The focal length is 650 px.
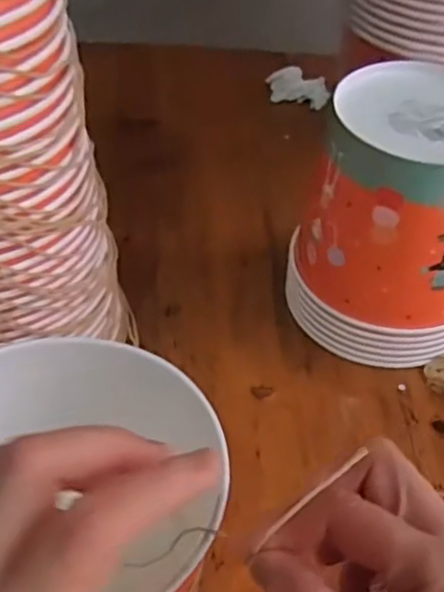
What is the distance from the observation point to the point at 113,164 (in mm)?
683

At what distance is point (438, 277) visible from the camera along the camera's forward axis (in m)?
0.461

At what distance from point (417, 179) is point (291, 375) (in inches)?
7.01

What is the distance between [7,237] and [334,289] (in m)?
0.233

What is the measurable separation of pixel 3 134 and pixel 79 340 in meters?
0.111

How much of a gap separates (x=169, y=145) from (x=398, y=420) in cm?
40.3

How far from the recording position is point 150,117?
757mm

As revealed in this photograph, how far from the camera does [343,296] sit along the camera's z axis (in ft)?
1.603

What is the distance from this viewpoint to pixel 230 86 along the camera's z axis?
0.812 m

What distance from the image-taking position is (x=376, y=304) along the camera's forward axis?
1.573 feet

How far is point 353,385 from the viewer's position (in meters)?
0.506

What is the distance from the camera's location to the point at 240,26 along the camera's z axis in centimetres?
85.1

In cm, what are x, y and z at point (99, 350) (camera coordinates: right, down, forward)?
(-6.4, 3.1, 34.9)

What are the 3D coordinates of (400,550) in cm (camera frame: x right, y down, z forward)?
(5.9, 8.5, 20.3)

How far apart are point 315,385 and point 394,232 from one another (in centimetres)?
13.8

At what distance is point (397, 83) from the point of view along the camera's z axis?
1.609 ft

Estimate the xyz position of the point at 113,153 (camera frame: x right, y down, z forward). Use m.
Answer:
(-0.107, -0.138, 0.697)
